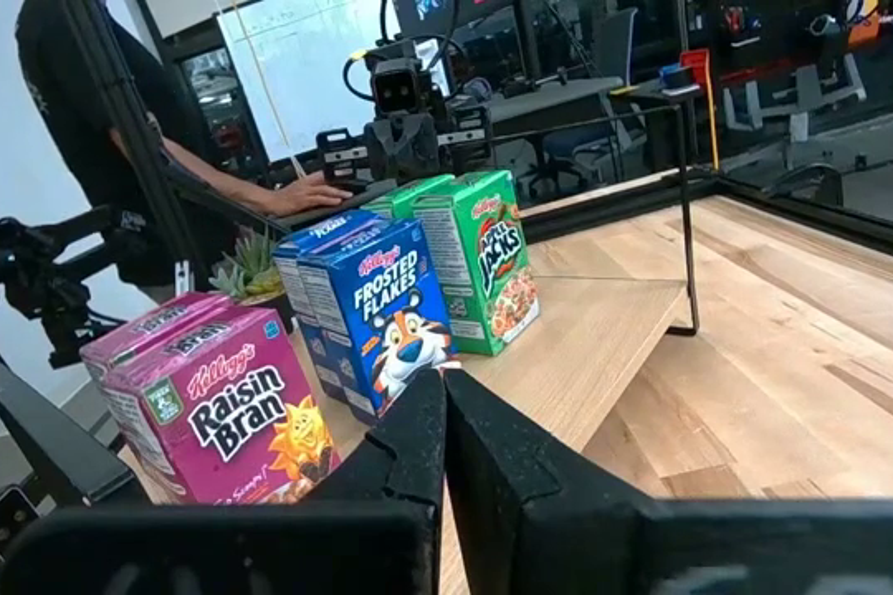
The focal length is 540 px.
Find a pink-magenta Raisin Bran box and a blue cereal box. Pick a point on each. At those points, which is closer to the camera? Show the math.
Pink-magenta Raisin Bran box: at (217, 390), depth ~ 23.1 cm
Blue cereal box: at (369, 275), depth ~ 32.1 cm
Compare the depths: 23.1 < 32.1
Closer to the camera: pink-magenta Raisin Bran box
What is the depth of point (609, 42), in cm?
331.3
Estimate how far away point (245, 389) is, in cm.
24.1
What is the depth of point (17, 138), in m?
2.668
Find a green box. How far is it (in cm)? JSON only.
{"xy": [468, 214], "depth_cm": 37.5}
